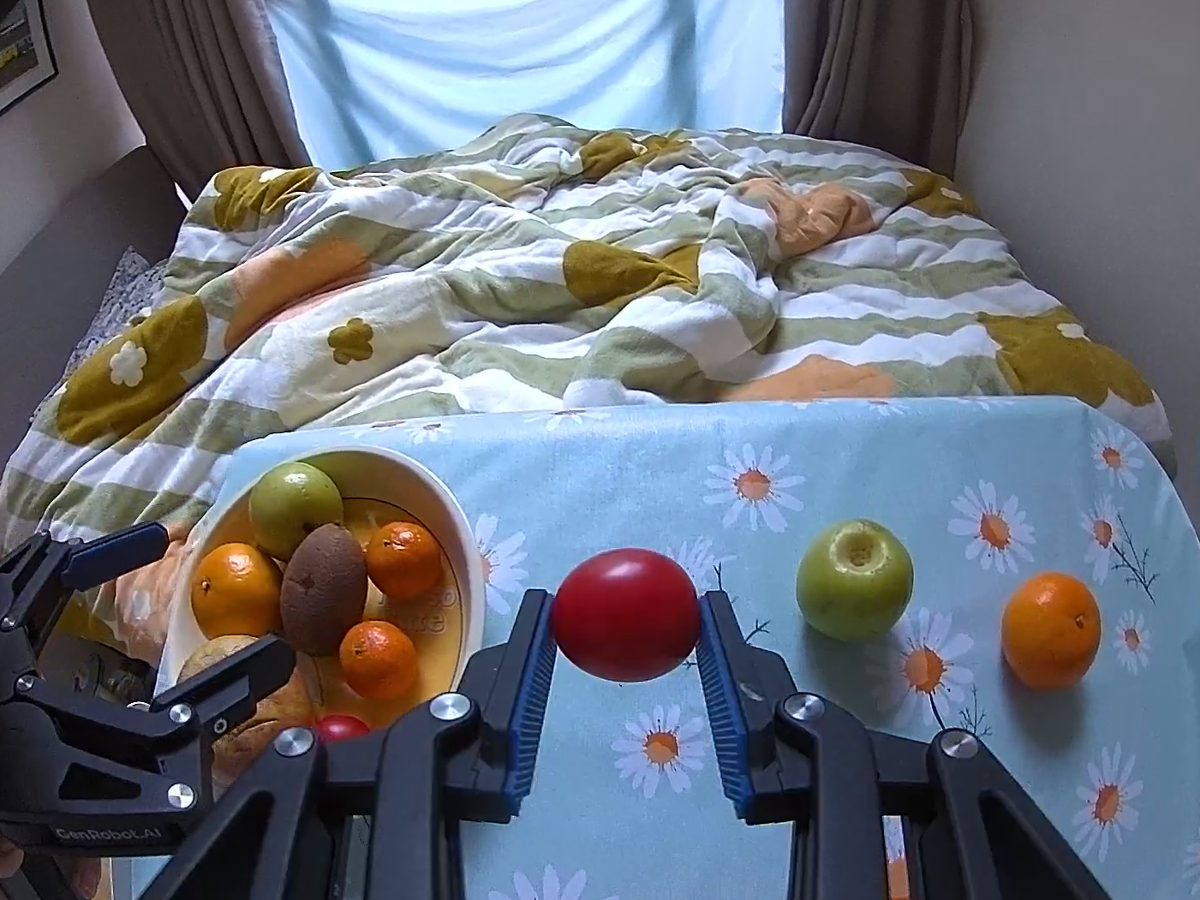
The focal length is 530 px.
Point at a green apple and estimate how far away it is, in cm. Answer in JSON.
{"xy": [856, 576], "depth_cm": 19.3}
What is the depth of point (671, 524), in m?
0.265
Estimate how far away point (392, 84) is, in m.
1.015
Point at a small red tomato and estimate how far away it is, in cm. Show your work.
Position in the image: (627, 615)
Opposite edges: (551, 622), (698, 609)
Span in pixels = √((698 − 551)² + (622 − 609)²) = 148 px
Physical span ≈ 3.1 cm
Distance = focal length × physical span ÷ span in pixels = 530 × 3.1 ÷ 148 = 11.1 cm
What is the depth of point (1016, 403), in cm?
29.4
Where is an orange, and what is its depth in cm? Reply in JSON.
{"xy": [236, 584], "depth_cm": 20.3}
